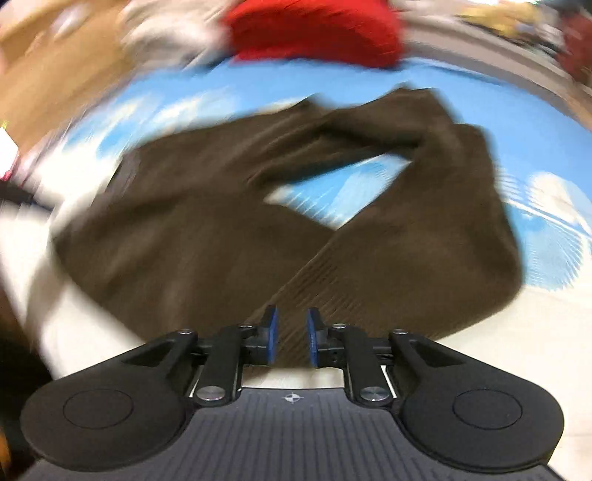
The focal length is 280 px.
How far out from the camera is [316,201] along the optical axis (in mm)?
392

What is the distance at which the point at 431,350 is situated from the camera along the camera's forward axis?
3.00 inches

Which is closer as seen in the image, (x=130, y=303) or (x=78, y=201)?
(x=130, y=303)

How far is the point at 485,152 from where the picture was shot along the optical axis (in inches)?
14.11

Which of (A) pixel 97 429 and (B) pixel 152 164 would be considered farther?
(B) pixel 152 164

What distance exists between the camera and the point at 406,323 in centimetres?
25.3

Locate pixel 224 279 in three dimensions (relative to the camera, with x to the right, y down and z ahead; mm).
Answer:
(-77, 32, 302)

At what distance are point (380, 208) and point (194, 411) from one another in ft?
1.09

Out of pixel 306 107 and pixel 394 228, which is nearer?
pixel 394 228

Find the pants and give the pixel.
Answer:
(222, 207)

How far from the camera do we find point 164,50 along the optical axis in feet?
2.59

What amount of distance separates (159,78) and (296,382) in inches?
47.48

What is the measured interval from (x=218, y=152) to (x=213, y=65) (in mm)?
653

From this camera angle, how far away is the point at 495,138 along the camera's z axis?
1.477ft

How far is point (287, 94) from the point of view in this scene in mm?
604

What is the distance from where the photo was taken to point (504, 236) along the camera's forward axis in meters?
0.28

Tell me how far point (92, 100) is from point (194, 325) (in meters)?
1.24

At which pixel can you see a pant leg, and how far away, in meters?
(389, 266), 0.289 meters

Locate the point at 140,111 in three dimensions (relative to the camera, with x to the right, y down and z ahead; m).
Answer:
(-0.488, -0.445, 0.701)
